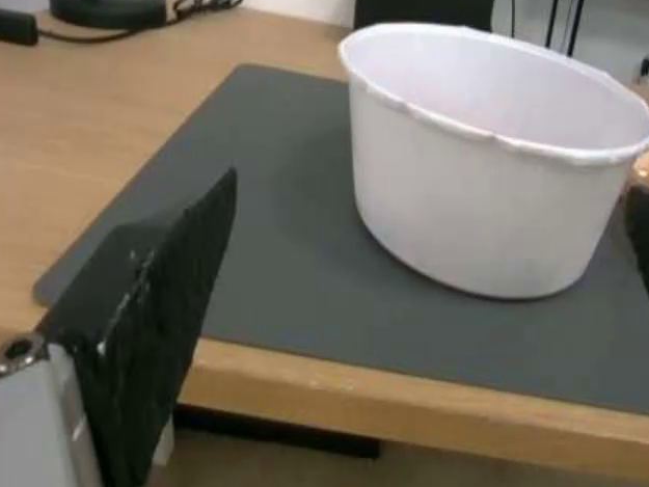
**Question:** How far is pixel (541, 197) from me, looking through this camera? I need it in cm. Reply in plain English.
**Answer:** 27.8 cm or so.

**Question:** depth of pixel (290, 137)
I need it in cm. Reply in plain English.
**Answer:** Around 48.2 cm.

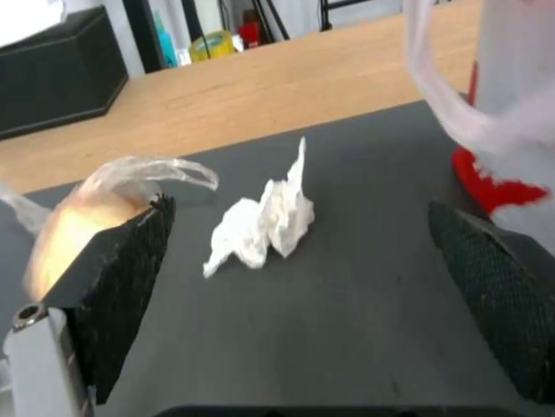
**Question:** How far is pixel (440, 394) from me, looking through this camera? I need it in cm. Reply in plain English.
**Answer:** 15.9 cm or so.

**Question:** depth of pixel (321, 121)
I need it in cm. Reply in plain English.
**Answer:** Around 36.6 cm.

